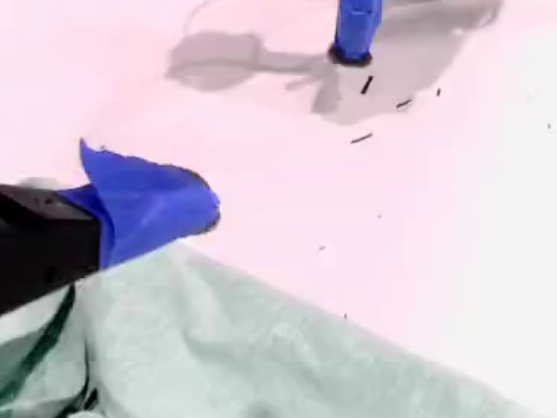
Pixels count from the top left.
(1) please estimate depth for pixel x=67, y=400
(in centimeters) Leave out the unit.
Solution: 24.0
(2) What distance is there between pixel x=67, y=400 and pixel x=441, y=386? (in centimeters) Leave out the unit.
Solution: 15.4
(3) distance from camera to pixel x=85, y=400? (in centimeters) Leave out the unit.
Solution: 24.1
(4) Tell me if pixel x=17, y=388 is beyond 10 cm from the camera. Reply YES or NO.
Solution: YES
